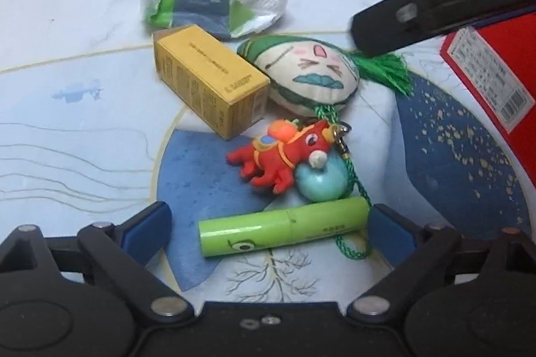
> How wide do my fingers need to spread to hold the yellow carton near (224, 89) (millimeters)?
41 millimeters
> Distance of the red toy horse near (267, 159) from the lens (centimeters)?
16.4 centimeters
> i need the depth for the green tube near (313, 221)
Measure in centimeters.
15.0 centimeters
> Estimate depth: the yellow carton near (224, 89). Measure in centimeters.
17.6 centimeters
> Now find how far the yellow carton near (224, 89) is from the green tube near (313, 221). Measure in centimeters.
8.1 centimeters
